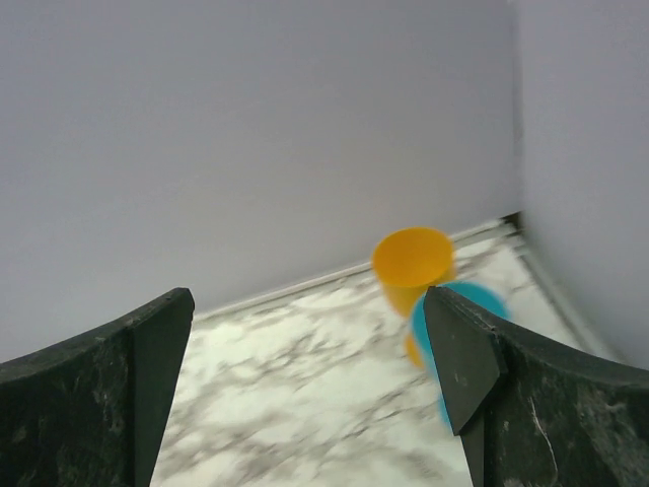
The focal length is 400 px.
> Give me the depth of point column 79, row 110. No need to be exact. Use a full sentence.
From the lens, point column 79, row 110 is about 18 inches away.
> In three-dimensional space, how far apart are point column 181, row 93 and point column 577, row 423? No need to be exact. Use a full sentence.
A string stretched from point column 181, row 93 to point column 577, row 423 would measure 19 inches.
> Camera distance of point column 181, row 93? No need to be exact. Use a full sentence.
In camera coordinates, point column 181, row 93 has a depth of 18 inches.
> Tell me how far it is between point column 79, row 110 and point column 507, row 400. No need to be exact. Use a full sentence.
A string stretched from point column 79, row 110 to point column 507, row 400 would measure 21 inches.
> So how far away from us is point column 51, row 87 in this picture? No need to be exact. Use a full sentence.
Point column 51, row 87 lies at roughly 17 inches from the camera.
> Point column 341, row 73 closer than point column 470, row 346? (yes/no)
No.
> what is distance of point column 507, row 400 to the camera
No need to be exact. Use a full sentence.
As far as I can tell, point column 507, row 400 is 3 inches from the camera.
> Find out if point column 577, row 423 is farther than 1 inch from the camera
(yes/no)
Yes.
